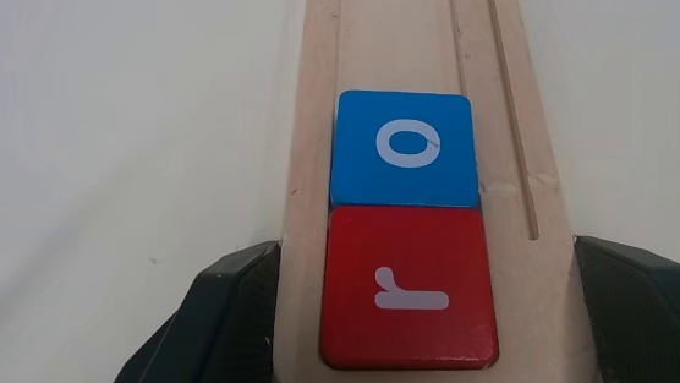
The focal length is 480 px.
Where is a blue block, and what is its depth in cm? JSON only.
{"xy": [404, 146], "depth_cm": 10.6}
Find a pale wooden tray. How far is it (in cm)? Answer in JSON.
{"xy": [413, 6], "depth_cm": 14.0}
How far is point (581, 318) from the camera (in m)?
0.10
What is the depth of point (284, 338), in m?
0.09
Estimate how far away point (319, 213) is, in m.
0.10
